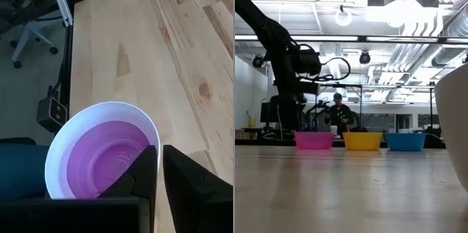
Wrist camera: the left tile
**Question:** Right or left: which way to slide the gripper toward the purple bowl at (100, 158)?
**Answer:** Left

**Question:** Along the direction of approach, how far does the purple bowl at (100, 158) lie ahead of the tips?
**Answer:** 19.3 centimetres

